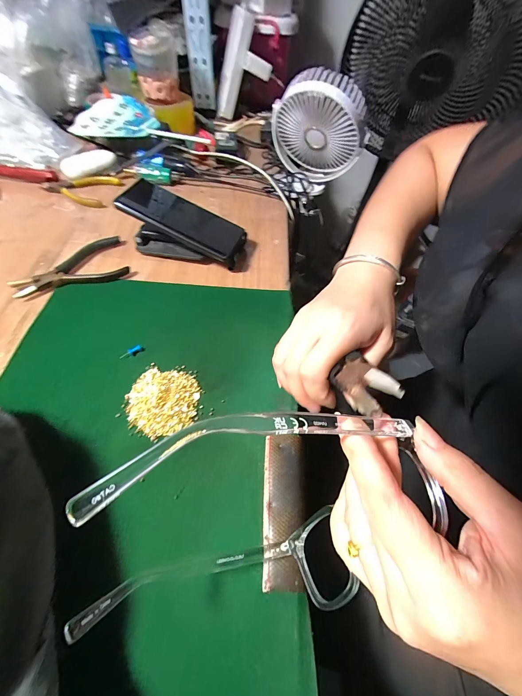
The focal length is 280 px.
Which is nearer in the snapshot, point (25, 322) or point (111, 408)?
point (111, 408)

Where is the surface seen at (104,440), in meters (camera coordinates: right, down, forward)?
(-0.150, 0.089, 0.271)

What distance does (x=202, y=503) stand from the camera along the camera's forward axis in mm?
246

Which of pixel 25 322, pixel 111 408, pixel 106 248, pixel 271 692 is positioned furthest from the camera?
pixel 106 248

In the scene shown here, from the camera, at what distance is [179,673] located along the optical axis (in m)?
0.20

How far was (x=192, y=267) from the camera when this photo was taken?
41.1 centimetres

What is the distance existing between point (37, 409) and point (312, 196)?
53.3 cm

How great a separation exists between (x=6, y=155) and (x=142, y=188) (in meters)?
0.35

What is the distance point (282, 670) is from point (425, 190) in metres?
0.40

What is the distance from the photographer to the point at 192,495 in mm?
249

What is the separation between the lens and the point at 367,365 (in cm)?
16.9

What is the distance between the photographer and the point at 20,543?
7.61 inches

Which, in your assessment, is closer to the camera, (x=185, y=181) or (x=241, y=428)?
(x=241, y=428)

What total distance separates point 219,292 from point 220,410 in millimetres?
169

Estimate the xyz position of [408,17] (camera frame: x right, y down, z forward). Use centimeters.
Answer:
(28.5, -63.9, 54.6)

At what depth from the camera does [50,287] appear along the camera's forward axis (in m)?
0.36

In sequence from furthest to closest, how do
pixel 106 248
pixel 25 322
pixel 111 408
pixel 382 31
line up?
pixel 382 31 → pixel 106 248 → pixel 25 322 → pixel 111 408

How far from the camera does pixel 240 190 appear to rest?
518 millimetres

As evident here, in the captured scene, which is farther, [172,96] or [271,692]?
[172,96]

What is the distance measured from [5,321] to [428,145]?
0.50m

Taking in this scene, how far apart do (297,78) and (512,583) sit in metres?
0.57

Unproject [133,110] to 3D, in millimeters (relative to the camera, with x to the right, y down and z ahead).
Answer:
(-247, -460, 548)

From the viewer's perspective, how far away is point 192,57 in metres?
0.60
